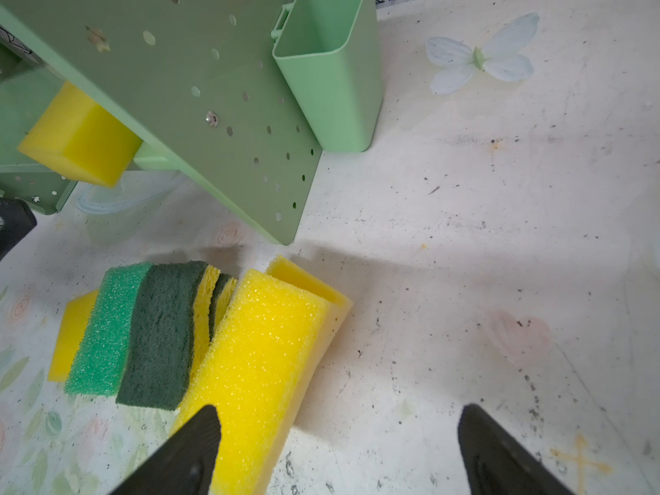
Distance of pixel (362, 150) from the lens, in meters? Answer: Roughly 0.286 m.
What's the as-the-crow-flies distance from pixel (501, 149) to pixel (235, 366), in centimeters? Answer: roughly 26.2 cm
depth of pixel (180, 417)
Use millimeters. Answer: The depth is 176 mm.
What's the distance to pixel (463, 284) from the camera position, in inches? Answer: 8.1 in from the camera.
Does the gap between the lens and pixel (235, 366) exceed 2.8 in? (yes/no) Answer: Yes.
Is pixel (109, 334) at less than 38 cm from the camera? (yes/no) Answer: Yes.
